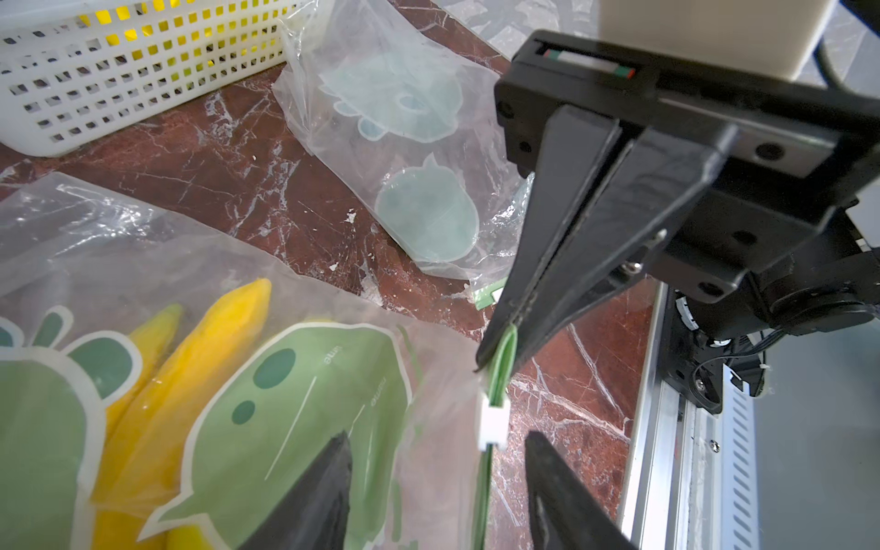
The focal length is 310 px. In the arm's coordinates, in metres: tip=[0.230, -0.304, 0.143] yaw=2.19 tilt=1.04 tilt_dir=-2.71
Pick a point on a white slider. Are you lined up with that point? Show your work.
White slider: at (492, 423)
Going straight down, the gripper lands at: (377, 459)
Error right in the picture ≈ 0.010 m
Error up in the picture ≈ 0.005 m
Picture right, in the arm's axes = (cos(yaw), sin(yaw)) = (cos(2.19), sin(2.19)) = (-0.580, 0.814)
Picture up, in the arm's axes = (-sin(yaw), cos(yaw)) = (-0.814, -0.580)
Move = error right * picture right + error up * picture up = 0.010 * (-0.580, 0.814) + 0.005 * (-0.814, -0.580) = (-0.010, 0.005) m
New position = tip + move = (0.230, -0.304) + (-0.010, 0.005) = (0.220, -0.299) m
Distance to move = sqrt((-0.010)^2 + 0.005^2) = 0.011 m
Lined up (within 0.02 m)? 0.011 < 0.02, so yes
